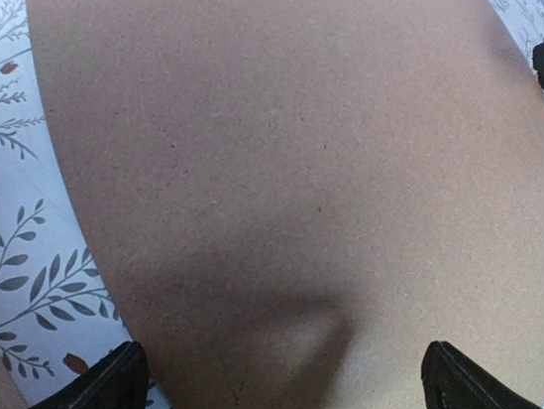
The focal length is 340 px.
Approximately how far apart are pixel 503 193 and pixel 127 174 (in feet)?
0.610

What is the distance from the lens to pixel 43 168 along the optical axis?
10.0 centimetres

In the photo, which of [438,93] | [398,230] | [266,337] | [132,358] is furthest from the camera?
[438,93]

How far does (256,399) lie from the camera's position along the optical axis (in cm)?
10.6

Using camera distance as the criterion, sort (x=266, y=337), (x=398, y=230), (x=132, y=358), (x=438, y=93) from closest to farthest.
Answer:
1. (x=132, y=358)
2. (x=266, y=337)
3. (x=398, y=230)
4. (x=438, y=93)

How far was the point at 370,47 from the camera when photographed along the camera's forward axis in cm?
14.8

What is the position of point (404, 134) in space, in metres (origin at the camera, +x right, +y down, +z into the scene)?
(0.060, -0.032, 0.143)

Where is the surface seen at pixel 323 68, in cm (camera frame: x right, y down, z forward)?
(2.2, -5.9, 13.7)

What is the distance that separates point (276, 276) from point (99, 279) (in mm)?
61

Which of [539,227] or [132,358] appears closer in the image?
[132,358]

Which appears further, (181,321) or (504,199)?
(504,199)

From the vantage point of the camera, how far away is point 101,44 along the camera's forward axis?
11.2cm

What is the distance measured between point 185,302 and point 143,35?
0.103 meters

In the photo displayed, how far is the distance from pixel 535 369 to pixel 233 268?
0.645 ft

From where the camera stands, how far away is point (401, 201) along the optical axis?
0.136 meters

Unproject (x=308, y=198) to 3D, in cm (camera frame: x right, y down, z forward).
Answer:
(1.4, -0.2, 12.4)

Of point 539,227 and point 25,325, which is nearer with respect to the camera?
point 25,325

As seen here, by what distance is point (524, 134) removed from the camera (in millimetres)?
176

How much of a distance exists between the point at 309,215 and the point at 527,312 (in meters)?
0.150

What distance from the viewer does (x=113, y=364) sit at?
7.9cm

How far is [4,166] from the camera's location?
95 millimetres

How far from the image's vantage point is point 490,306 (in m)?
0.142

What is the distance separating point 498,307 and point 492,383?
0.343 ft
